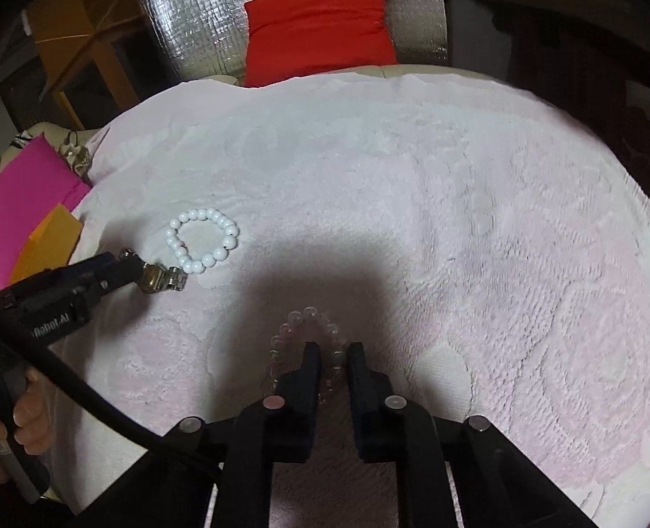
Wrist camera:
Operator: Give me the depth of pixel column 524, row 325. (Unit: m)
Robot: 0.113 meters
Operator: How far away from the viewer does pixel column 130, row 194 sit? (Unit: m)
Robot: 0.305 meters
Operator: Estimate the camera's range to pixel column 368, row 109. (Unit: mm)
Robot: 272 millimeters
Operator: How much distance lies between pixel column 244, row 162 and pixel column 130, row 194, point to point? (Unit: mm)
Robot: 201 millimeters
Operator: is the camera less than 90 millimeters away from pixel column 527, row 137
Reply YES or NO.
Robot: NO
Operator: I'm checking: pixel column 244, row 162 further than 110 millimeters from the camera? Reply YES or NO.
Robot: YES
